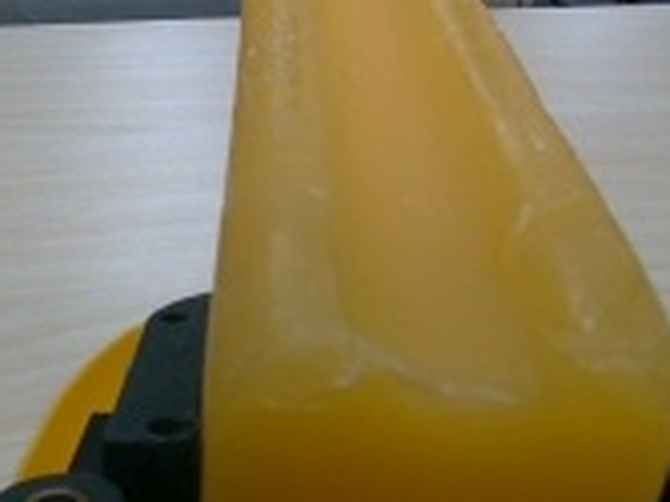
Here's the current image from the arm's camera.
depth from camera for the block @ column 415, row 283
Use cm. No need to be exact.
7
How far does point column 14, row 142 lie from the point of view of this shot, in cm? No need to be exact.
38
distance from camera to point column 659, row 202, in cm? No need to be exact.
37
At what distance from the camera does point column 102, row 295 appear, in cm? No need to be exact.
30
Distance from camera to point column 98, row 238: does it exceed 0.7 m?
No.
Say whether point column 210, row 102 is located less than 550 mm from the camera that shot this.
Yes.
